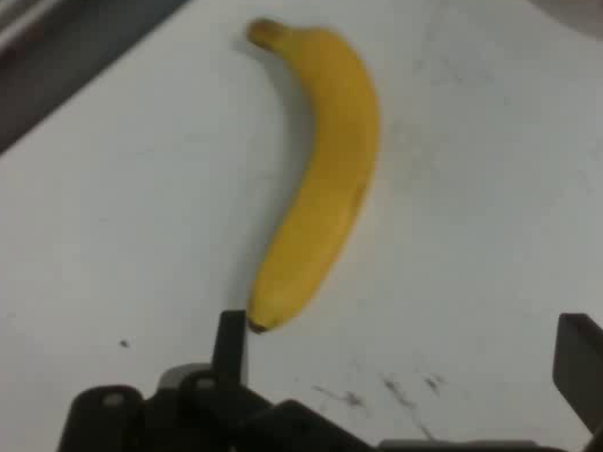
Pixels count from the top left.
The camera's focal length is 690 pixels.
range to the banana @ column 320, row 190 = 37.6 cm
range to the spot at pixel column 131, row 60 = 43.2 cm
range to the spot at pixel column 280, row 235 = 37.4 cm
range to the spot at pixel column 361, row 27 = 42.5 cm
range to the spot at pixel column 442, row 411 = 38.4 cm
